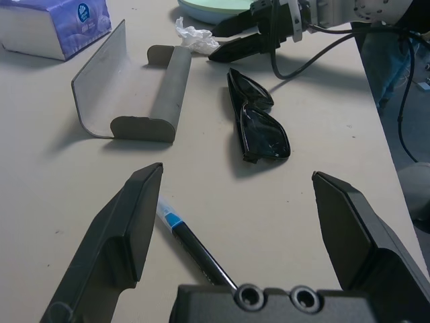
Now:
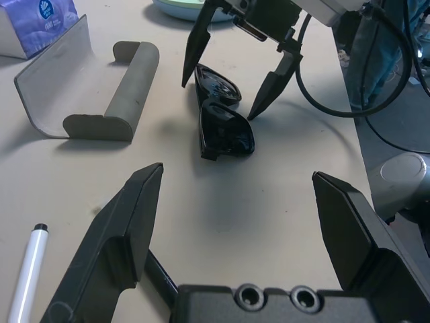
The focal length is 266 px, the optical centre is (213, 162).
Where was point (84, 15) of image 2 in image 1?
[124, 20]
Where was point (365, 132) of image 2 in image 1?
hidden
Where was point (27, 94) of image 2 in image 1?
[79, 96]
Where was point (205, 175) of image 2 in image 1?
[246, 176]
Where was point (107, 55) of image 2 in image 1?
[141, 58]
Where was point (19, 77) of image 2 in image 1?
[75, 80]
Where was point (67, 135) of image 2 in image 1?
[112, 135]
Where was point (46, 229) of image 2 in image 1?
hidden
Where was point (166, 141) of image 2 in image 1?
[205, 143]
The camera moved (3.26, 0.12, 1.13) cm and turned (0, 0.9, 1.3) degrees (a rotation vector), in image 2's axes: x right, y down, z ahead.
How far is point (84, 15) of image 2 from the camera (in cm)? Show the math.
Match in image 1: (124, 20)
Lens distortion: small
With the camera's turn undone = (124, 20) rotated by (0, -0.9, -1.3) degrees = (116, 21)
Shift in x = 116 - 84 = 32 px
Pixels from centre = 116 - 213 = -97 px
Depth = (focal length * move right - pixels from centre * move ahead) / shift = (266 * 3.26 - (-97) * 1.13) / 32 = (867.16 - (-109.61)) / 32 = 976.77 / 32 = 30.5 cm
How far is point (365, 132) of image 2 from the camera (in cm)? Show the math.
Match in image 1: hidden, so can't triangulate
Depth by eye: about 146.2 cm
